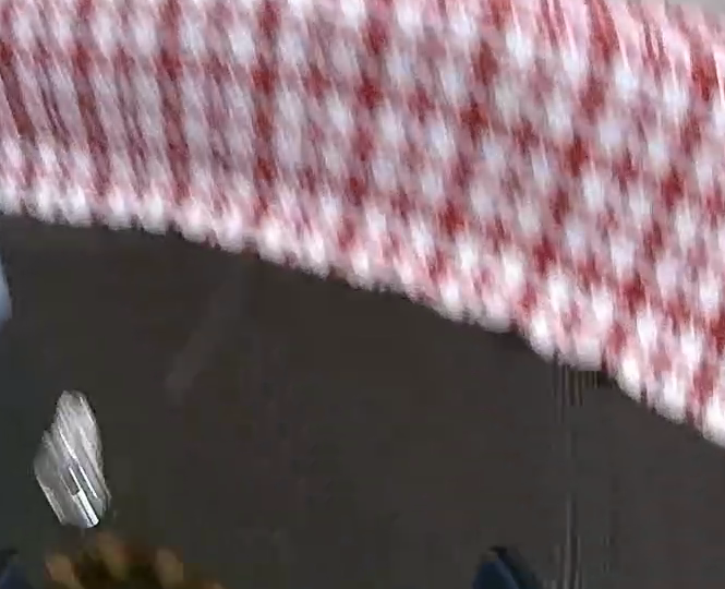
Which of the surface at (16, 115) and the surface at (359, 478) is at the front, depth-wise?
surface at (359, 478)
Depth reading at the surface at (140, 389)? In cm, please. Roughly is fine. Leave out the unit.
23
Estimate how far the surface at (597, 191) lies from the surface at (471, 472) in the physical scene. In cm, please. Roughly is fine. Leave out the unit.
12
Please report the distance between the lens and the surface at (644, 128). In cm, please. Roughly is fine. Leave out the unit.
24
